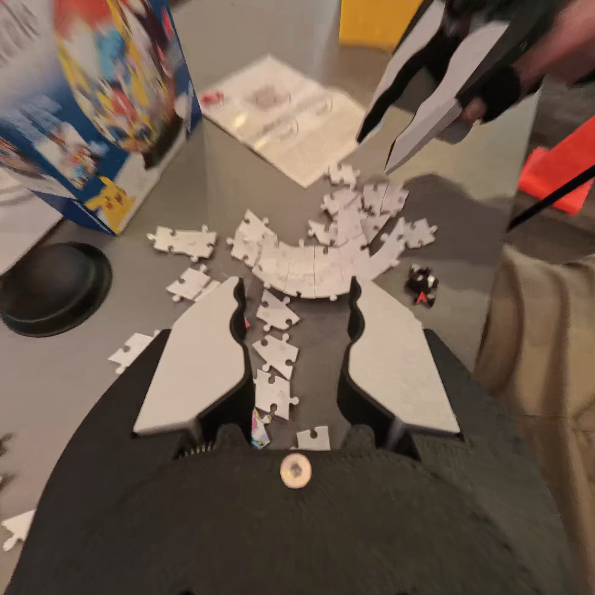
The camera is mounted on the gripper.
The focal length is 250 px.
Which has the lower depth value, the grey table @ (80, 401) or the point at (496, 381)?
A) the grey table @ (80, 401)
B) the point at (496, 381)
A
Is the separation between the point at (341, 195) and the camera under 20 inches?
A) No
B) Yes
B
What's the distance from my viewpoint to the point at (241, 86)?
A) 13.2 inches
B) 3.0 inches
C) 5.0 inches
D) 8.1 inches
A
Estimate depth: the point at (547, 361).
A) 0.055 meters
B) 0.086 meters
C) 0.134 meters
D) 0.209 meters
D
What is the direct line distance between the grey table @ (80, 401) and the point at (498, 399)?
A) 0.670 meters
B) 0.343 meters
B
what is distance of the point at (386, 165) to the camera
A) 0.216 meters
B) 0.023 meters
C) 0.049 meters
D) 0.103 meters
A
